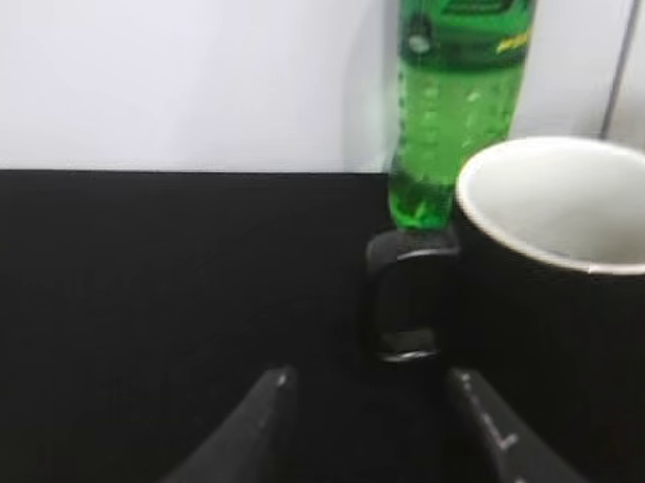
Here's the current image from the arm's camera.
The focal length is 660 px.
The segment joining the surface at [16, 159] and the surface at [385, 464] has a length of 28.5 cm.
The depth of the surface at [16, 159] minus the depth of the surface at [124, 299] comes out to 9.5 cm.
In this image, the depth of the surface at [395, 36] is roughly 33.9 cm.
